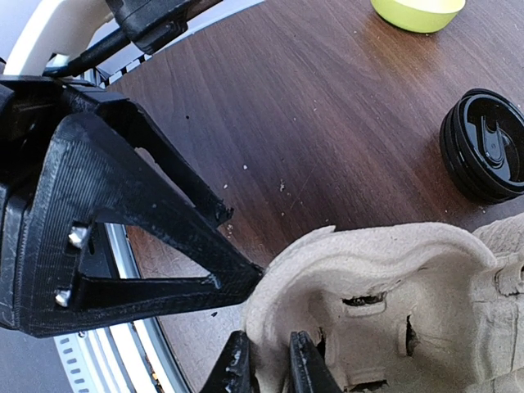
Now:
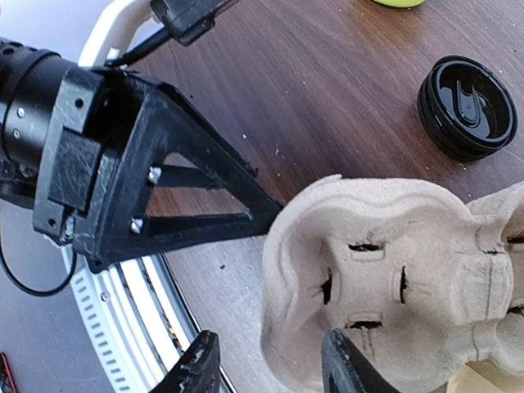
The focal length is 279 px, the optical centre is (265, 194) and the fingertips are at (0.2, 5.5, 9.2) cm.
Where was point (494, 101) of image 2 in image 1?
[520, 141]
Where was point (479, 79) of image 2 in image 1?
[504, 116]
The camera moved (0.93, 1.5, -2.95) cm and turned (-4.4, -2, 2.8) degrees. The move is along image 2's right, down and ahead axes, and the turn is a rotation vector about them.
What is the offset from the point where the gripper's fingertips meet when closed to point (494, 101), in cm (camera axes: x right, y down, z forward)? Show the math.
Match in image 1: (520, 141)
Lens distortion: too large to triangulate
Estimated depth ≈ 17.8 cm
Right of the camera ≈ 20.2 cm
Down from the camera ≈ -8.2 cm
Offset = (right, down, depth) - fingertips = (20.2, -8.2, 17.8) - (0.2, 5.5, 9.2) = (20.0, -13.7, 8.6) cm
Between the fingers? no
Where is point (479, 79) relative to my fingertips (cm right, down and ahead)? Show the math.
Match in image 1: (504, 116)
Lens distortion: too large to triangulate
Estimated depth ≈ 18.2 cm
Right of the camera ≈ 19.0 cm
Down from the camera ≈ -10.2 cm
Offset = (right, down, depth) - fingertips = (19.0, -10.2, 18.2) - (0.2, 5.5, 9.2) = (18.8, -15.7, 9.0) cm
Between the fingers? no
